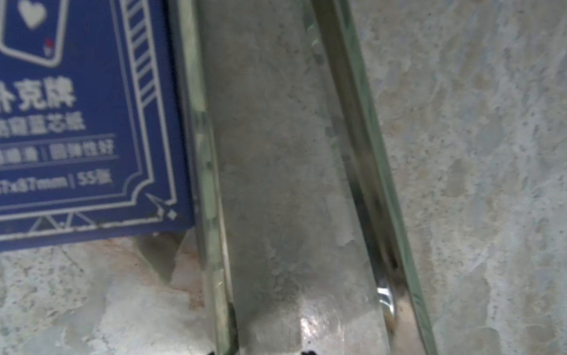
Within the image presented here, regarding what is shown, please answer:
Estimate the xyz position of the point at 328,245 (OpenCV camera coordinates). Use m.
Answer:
(0.015, 0.022, 0.099)

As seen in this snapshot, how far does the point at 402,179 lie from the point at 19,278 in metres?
0.127

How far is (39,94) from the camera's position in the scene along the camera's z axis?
6.2 centimetres

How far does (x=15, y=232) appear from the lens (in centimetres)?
6.3

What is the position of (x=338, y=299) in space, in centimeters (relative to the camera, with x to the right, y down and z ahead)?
(1.9, 4.1, 10.2)

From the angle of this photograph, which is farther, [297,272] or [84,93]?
[297,272]

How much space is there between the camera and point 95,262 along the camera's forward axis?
0.084 meters

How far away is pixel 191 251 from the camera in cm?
8.9

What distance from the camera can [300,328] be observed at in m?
0.100

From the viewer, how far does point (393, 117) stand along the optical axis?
0.325ft

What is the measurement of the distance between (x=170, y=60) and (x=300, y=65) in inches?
1.53

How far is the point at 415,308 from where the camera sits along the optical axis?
104 mm

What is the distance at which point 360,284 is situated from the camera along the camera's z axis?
10.4cm

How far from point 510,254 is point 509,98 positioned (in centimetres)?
5.4

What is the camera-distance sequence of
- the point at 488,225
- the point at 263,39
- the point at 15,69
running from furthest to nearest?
the point at 488,225
the point at 263,39
the point at 15,69

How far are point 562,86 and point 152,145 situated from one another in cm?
13.5

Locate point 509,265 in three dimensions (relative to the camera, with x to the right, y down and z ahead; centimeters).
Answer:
(8.6, 3.2, 11.7)

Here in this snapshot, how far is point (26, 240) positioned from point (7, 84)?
0.034 m

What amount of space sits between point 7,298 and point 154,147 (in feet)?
0.228

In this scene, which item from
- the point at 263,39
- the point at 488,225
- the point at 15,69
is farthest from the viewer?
the point at 488,225

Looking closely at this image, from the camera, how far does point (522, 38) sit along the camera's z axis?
0.106 meters

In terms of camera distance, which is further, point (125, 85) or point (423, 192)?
point (423, 192)
